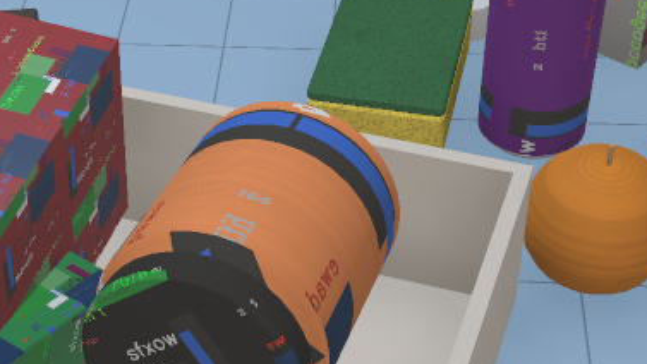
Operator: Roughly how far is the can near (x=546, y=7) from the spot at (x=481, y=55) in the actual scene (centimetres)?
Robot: about 12.8 cm
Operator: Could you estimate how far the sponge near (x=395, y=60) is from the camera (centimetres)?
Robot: about 70.8 cm
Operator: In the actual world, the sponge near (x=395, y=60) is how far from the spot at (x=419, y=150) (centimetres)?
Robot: about 12.8 cm
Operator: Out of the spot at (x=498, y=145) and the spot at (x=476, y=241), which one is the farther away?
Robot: the spot at (x=498, y=145)
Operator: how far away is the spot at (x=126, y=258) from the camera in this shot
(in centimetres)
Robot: about 46.9 cm
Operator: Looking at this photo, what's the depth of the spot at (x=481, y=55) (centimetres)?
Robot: about 77.2 cm
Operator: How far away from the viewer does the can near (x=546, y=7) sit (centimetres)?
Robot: about 64.5 cm
